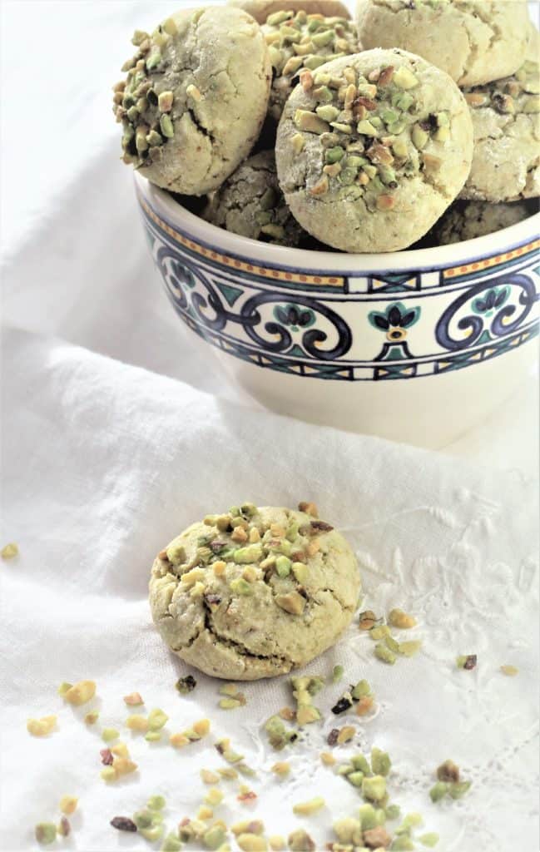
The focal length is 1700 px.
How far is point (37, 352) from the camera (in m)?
0.473
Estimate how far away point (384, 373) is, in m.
0.422
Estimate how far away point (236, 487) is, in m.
0.432
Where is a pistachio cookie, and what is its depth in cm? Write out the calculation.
Position in the image: (254, 591)
Edges: (151, 612), (358, 570)
Size in pixels = sqrt((358 - 151)^2 + (612 - 570)^2) = 211 px
Actual size ≈ 4.9 cm
Depth = focal length * actual size / size in pixels = 1700 * 4.9 / 211 = 39.5 cm
